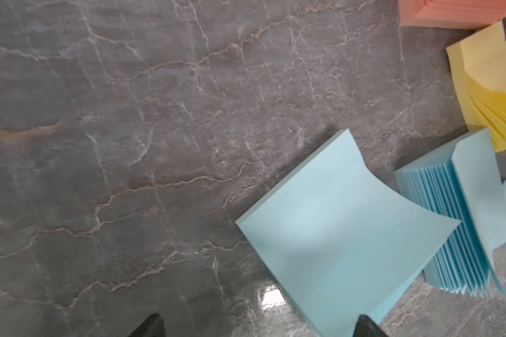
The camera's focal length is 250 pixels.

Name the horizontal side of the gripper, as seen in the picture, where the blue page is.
right
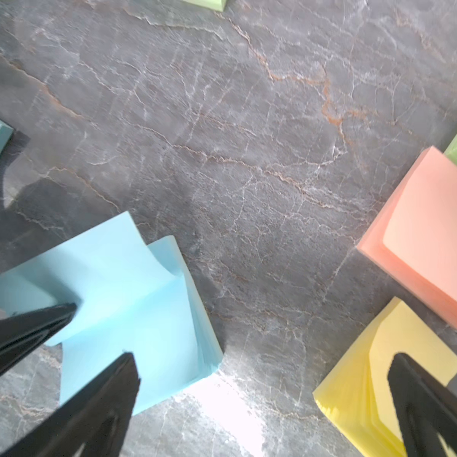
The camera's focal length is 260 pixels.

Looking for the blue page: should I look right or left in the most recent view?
left
